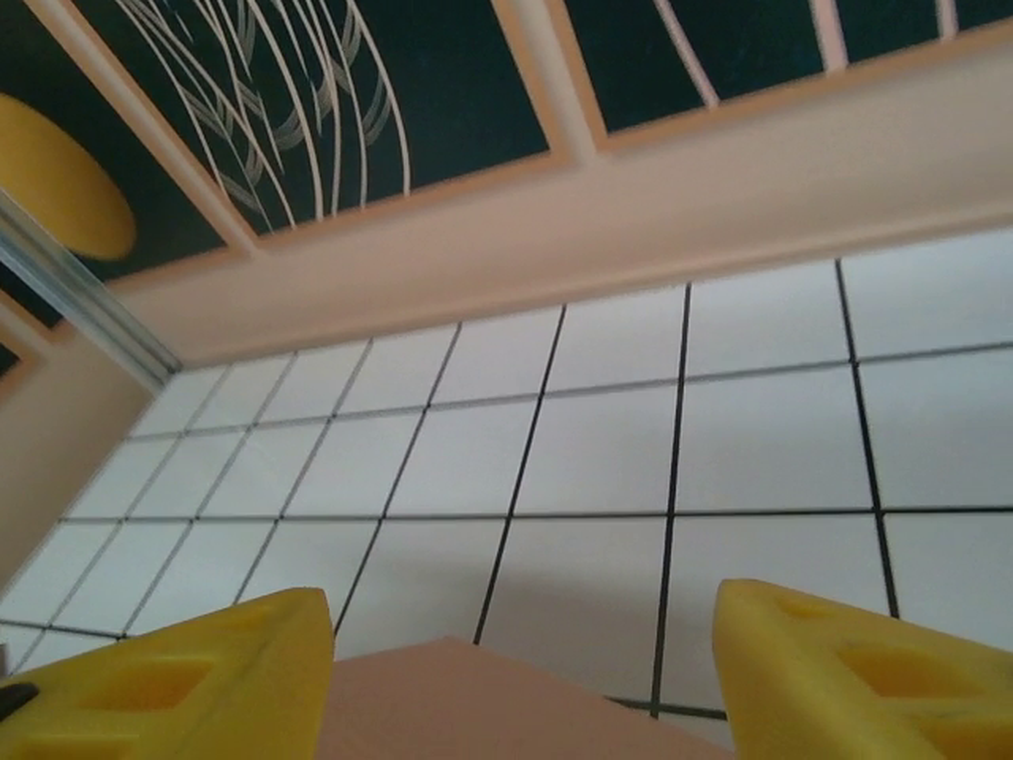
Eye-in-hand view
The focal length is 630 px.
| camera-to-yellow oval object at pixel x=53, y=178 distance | 61cm |
